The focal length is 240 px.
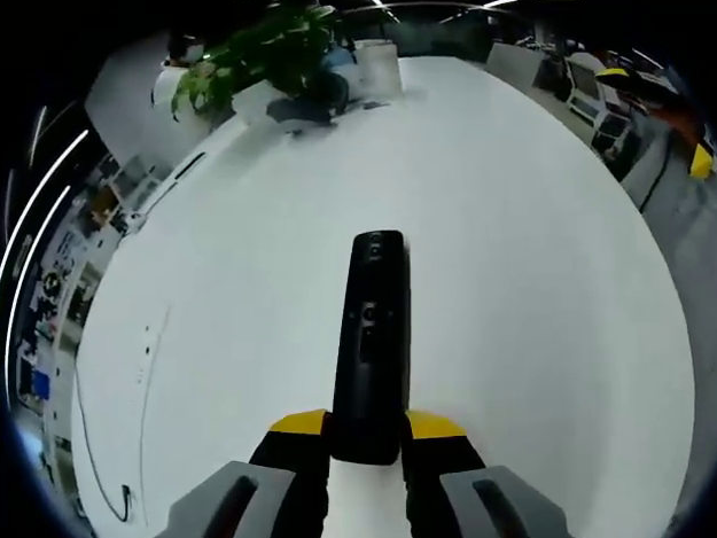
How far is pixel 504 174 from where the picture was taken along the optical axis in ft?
0.709

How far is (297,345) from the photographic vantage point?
6.50 inches

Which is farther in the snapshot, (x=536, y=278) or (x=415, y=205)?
(x=415, y=205)

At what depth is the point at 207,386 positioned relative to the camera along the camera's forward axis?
0.530 feet

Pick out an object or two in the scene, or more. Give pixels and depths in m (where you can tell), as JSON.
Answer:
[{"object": "white table", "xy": [540, 294], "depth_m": 0.140}, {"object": "black cable", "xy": [126, 496]}, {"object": "long black remote control", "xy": [372, 340], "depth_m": 0.141}]

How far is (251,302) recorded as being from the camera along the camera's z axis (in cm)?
19.8

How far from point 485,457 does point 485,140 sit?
343 millimetres

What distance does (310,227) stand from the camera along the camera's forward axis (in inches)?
9.04

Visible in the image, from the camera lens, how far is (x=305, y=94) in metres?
0.392

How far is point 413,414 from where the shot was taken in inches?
4.01

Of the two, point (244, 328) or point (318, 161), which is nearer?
point (244, 328)

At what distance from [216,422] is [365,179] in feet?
0.901

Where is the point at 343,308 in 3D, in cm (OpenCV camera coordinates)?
(-1.1, 2.8, 17.3)

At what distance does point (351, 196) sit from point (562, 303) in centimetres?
21.5

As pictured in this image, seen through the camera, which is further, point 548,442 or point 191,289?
point 191,289

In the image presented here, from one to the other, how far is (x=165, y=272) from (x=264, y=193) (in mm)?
186

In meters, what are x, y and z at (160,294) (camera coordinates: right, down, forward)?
(-0.273, 0.027, 0.249)

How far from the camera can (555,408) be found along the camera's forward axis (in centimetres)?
9.5
